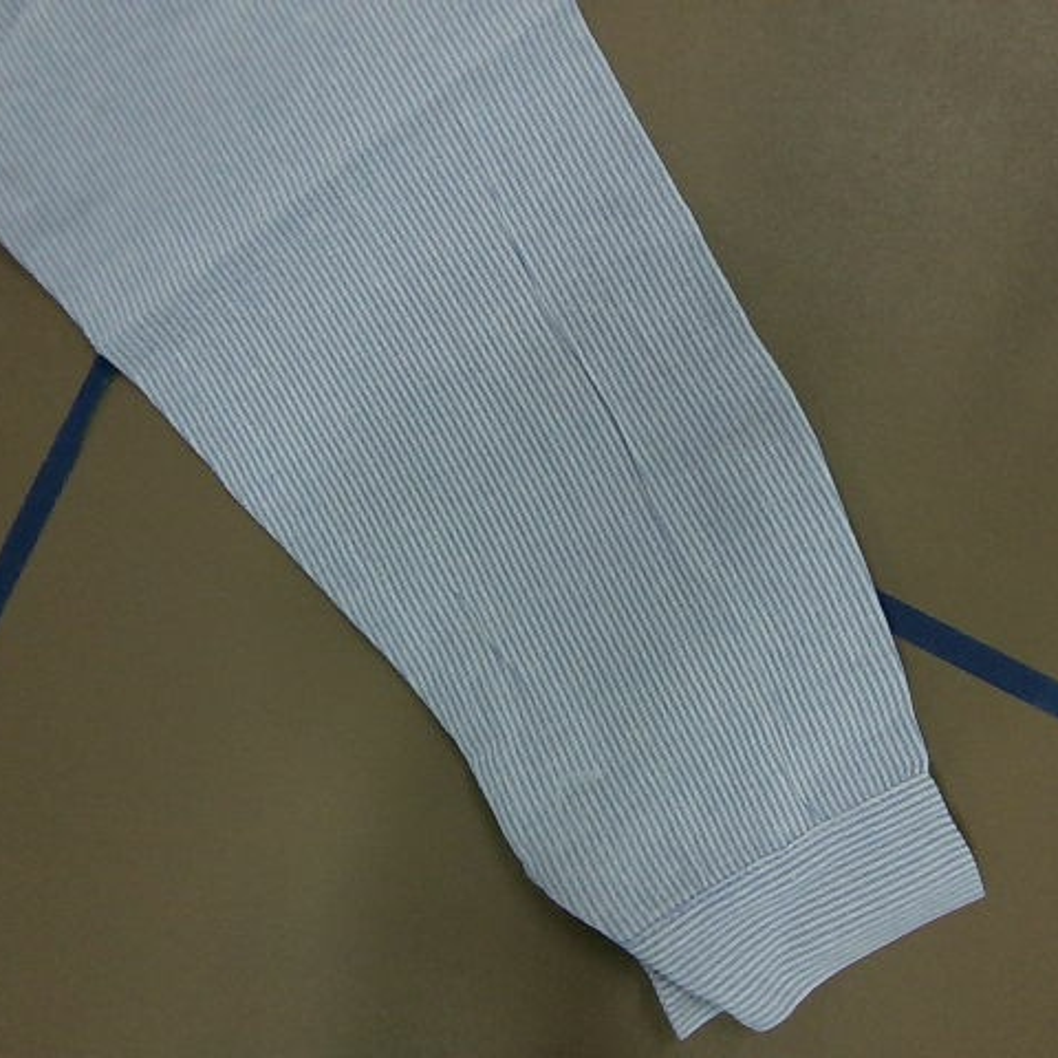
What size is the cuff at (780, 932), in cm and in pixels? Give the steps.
Physical span: about 9.3 cm
Edge pixels: (686, 991), (953, 825)
Apparent span = sqrt((953 - 686)^2 + (991 - 825)^2) = 314 px
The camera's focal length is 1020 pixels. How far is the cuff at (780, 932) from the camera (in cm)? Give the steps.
Distance from the camera = focal length * physical span / apparent span = 1020 * 9.3 / 314 = 30.2 cm
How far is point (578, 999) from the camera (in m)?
0.319
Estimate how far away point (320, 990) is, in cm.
32.2
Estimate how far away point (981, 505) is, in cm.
30.5
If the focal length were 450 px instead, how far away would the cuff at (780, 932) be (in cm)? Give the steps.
Distance from the camera = focal length * physical span / apparent span = 450 * 9.3 / 314 = 13.3 cm
